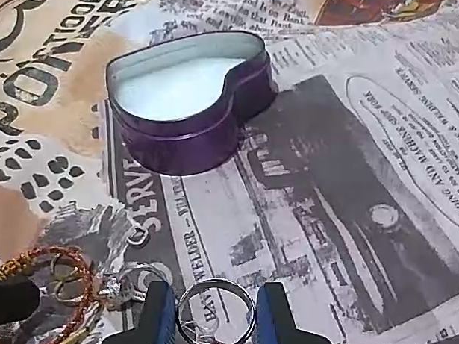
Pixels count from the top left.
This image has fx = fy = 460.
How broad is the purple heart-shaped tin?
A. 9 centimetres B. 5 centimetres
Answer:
A.
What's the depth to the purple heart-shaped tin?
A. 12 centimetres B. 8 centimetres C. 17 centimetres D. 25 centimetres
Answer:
D.
